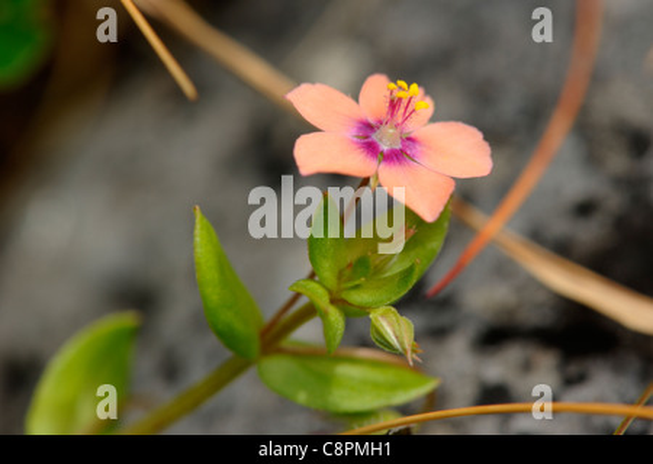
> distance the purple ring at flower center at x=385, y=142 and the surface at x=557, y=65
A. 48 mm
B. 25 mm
B
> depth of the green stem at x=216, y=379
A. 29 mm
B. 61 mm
B
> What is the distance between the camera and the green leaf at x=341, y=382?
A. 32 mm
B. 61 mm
B
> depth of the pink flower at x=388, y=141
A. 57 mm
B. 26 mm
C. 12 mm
A
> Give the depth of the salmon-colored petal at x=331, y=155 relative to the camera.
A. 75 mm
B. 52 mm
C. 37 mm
B
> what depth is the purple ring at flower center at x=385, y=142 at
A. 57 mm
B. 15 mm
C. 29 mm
A
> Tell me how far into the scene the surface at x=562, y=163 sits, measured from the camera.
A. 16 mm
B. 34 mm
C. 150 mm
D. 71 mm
D
